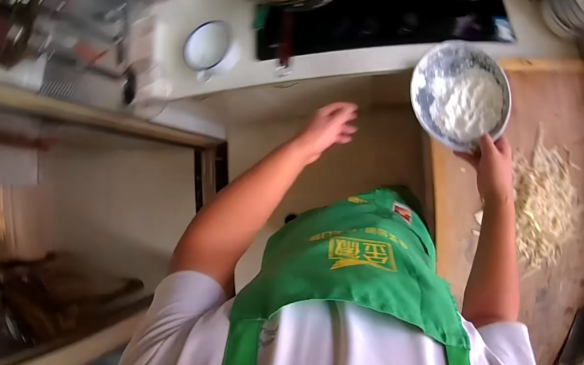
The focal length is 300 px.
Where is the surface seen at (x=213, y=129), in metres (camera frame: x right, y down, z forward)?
(-0.469, -0.309, 1.729)

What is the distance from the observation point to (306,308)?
0.863ft

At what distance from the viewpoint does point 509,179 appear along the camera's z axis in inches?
15.47

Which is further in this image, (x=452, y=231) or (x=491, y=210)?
(x=452, y=231)

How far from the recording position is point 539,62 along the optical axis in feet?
1.89

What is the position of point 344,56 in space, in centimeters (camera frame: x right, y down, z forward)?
(12.7, -30.3, 68.1)

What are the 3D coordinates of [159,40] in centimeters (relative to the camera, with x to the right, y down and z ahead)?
(-43.9, -44.9, 83.5)

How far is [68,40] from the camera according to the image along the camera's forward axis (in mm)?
493

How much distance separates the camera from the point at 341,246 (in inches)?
15.63

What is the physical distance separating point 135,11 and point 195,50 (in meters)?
0.38

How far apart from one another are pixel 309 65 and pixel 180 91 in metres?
0.39

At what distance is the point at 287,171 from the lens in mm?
475

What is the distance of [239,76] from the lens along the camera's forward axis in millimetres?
761

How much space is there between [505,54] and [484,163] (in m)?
0.45

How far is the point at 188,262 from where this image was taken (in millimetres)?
373

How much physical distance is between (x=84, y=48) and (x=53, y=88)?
45.8 centimetres

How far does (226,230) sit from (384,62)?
0.56 meters

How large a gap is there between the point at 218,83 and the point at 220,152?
0.89 metres

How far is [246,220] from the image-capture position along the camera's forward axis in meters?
0.42
